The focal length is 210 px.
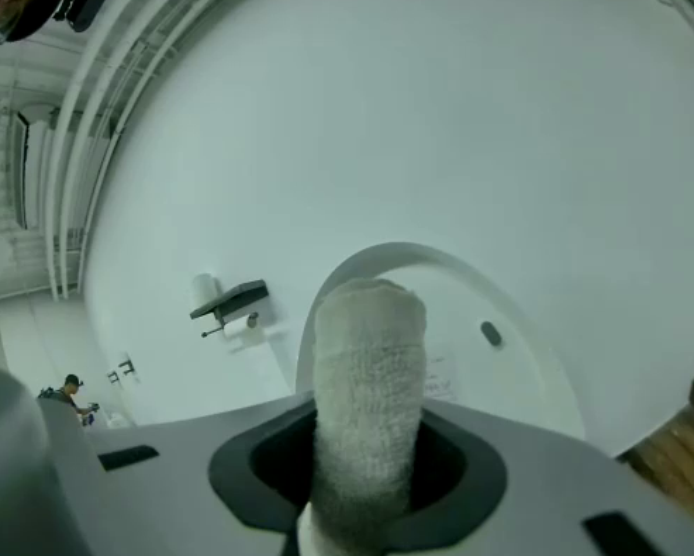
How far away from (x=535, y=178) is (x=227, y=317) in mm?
845

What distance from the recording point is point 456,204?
0.399 meters

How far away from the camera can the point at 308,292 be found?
0.537m

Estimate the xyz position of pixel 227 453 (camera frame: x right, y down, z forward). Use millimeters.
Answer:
(-37, 52, 48)

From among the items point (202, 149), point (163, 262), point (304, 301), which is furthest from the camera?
point (163, 262)

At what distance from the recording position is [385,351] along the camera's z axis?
2.91 inches

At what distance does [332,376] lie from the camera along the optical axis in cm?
7.7

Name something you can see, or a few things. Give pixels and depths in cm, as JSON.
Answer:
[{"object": "lid", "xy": [497, 344], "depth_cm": 24.9}, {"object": "cloth", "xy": [366, 372], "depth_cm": 7.3}]

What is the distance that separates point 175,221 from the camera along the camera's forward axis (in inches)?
28.63

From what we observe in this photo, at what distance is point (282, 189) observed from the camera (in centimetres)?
53.7

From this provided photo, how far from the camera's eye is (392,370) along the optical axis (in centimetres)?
7.3

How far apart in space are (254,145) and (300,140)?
16.5 centimetres

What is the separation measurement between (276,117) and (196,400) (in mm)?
1236

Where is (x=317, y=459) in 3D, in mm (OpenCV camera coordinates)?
(-14, 78, 74)

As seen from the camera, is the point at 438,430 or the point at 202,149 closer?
the point at 438,430

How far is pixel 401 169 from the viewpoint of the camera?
430mm

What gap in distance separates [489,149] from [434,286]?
0.333 metres

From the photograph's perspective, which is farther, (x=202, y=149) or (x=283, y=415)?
(x=202, y=149)
